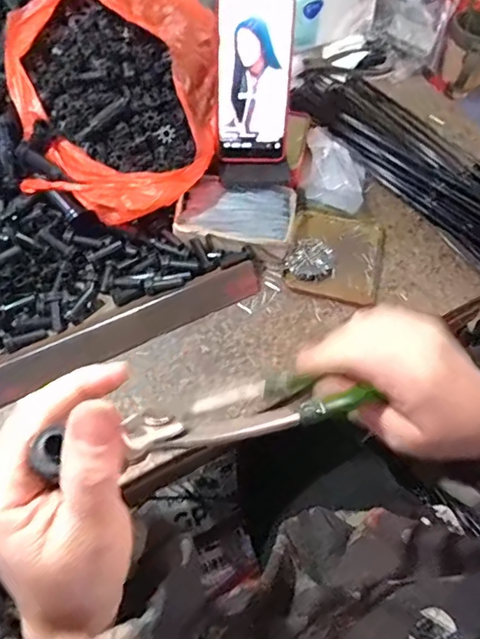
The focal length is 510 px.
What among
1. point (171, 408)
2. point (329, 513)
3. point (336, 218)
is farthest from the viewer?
point (336, 218)

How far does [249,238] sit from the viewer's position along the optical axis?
21.30 inches

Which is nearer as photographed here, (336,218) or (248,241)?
(248,241)

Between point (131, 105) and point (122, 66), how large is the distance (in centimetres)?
4.3

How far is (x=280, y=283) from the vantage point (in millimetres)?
553

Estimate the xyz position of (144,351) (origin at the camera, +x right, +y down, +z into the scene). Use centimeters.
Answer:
(-9.5, 3.1, 50.5)

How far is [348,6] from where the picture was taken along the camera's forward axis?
71.7 cm

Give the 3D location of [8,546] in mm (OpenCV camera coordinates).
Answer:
(-86, 84, 190)

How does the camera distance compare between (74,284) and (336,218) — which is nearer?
(74,284)

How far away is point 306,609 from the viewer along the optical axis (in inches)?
15.56

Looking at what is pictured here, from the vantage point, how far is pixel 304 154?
23.52 inches

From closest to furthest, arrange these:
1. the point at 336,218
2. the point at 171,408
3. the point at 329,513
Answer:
the point at 171,408
the point at 329,513
the point at 336,218

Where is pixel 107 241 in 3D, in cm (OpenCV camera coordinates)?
(-14.2, -8.4, 54.1)

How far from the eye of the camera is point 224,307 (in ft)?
1.760

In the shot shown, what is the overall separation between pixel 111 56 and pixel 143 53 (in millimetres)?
35

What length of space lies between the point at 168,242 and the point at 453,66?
0.569m

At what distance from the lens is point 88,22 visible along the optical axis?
0.543 m

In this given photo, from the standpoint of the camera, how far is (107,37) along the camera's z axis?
1.772ft

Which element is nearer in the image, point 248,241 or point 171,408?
point 171,408

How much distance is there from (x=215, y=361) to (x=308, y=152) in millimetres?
280

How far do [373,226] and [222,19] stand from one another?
0.276 metres

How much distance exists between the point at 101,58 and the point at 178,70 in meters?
0.088

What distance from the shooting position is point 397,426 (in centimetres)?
27.8
